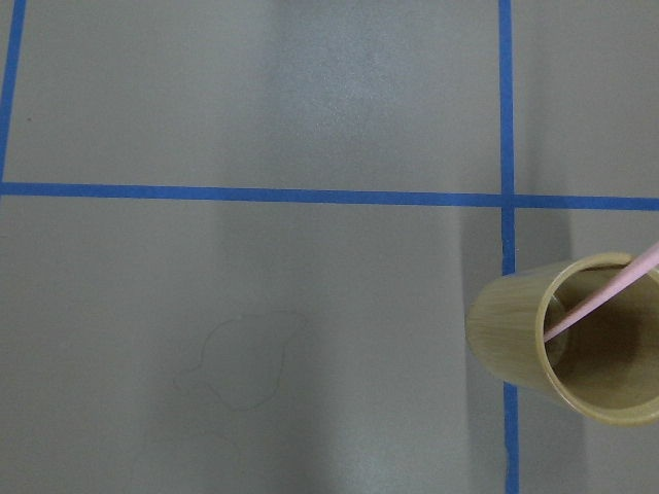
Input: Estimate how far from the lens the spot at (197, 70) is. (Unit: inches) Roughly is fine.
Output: 15 in
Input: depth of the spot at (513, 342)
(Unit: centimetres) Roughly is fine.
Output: 26 cm
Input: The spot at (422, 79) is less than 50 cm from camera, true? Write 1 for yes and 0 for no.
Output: 1
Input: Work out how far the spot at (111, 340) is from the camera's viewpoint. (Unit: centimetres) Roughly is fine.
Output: 36 cm
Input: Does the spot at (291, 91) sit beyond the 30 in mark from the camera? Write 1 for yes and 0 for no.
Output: 0
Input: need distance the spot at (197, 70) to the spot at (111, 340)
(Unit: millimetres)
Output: 220 mm
